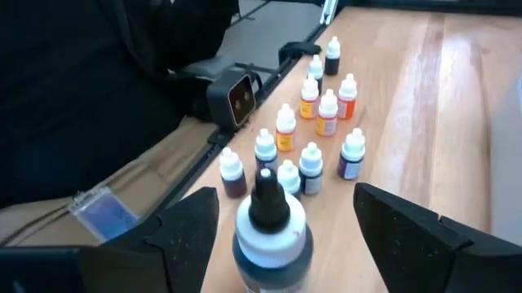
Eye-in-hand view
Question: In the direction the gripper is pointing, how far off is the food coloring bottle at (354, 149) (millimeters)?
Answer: The food coloring bottle at (354, 149): 96 millimeters.

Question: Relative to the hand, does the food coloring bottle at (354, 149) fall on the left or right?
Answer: Confirmed: right.

